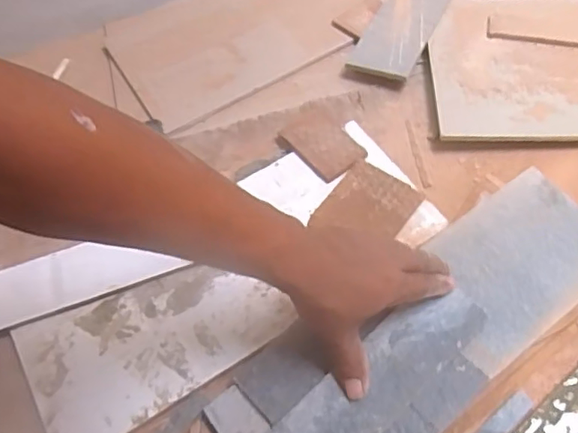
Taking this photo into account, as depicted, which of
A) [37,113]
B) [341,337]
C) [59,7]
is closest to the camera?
[37,113]

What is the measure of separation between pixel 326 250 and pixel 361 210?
16.7 cm

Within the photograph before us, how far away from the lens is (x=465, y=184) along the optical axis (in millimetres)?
602

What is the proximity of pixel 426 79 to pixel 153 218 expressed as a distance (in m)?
0.465

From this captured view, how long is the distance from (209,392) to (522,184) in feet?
1.179

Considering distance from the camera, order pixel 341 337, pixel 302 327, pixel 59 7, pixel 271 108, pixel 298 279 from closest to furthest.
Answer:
pixel 298 279, pixel 341 337, pixel 302 327, pixel 271 108, pixel 59 7

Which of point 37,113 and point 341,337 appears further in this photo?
point 341,337

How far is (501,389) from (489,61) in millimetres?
381

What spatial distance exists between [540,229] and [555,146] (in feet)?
0.399

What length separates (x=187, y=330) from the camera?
543 millimetres

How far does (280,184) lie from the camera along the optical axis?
0.612 metres

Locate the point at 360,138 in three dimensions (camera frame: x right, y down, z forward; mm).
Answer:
(78, -85, 636)

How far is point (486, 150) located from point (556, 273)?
163 millimetres

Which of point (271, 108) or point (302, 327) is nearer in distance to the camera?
point (302, 327)

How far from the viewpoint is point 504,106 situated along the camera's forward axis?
62.7cm

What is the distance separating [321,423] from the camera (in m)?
0.465

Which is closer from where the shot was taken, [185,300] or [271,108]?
[185,300]

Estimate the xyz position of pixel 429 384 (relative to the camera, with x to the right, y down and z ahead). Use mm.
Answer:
(115, 137, 478)

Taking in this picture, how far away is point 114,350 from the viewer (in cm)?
54.1

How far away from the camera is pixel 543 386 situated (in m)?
0.485

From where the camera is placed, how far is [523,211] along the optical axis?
56.3 centimetres

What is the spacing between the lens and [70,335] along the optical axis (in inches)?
21.73

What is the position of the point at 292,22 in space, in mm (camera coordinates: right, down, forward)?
(5, -254, 771)
